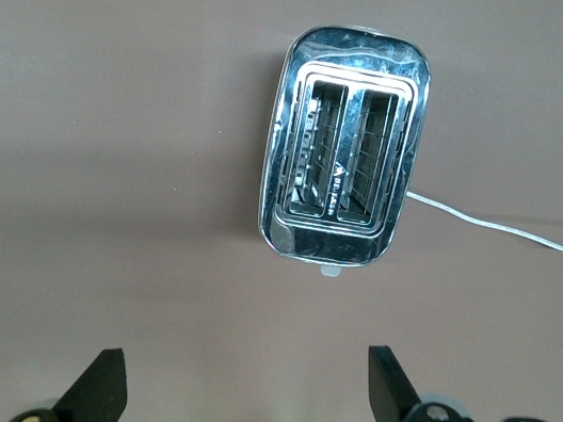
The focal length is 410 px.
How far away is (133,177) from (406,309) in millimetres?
476

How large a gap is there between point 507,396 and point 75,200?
30.95 inches

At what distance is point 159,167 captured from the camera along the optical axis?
60.5 cm

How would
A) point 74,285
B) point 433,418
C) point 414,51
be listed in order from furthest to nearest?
point 74,285
point 414,51
point 433,418

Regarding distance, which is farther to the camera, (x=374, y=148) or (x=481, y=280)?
(x=481, y=280)

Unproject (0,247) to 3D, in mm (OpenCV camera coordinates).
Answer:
(-435, 57, 627)

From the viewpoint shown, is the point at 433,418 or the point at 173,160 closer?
the point at 433,418

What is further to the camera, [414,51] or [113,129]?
[113,129]

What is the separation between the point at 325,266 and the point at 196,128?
0.887 ft

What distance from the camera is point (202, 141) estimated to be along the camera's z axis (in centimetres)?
59.8

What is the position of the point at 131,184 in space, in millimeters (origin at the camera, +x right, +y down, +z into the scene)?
(-223, -39, 610)

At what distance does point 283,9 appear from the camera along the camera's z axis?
1.824ft

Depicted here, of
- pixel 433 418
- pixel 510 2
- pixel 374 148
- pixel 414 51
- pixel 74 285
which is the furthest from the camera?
pixel 74 285

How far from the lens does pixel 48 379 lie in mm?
686

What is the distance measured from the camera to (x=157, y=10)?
0.55 m

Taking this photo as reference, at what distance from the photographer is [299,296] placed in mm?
663

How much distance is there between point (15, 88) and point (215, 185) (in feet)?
1.03

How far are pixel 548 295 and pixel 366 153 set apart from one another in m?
0.42

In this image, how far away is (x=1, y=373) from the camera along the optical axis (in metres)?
0.68

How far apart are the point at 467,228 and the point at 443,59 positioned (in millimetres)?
257

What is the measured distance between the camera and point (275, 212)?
444 millimetres

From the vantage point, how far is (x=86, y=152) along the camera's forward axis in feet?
1.96

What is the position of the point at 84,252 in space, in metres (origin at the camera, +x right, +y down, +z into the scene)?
(-0.305, 0.064, 0.634)
